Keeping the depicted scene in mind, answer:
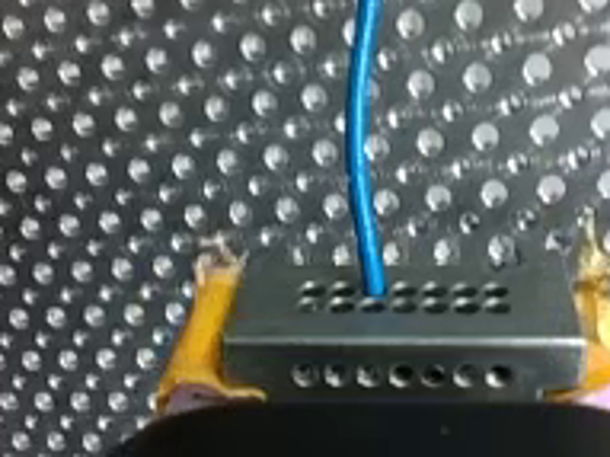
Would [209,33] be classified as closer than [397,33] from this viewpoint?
No

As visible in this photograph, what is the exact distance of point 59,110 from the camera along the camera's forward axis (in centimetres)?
38.6

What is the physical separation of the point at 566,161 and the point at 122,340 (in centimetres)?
20.5

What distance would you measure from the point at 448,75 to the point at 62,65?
15.3 cm

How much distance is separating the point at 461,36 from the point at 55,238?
193 mm

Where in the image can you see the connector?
(397, 330)

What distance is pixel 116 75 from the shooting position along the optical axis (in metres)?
0.370

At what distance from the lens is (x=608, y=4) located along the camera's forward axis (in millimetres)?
286

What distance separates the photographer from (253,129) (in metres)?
0.354

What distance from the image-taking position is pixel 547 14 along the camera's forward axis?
29.5cm

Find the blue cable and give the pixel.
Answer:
(365, 94)

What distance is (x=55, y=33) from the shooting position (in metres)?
0.375

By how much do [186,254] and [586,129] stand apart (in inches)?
6.46

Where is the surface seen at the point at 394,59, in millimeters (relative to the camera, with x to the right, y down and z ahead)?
(30, -57, 324)

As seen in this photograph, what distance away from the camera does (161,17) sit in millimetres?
353

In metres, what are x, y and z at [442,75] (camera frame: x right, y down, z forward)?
(0.046, -0.051, 0.316)

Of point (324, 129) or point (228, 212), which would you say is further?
point (228, 212)

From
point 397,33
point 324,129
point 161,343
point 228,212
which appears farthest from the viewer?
point 161,343

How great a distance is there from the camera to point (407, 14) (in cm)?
31.5
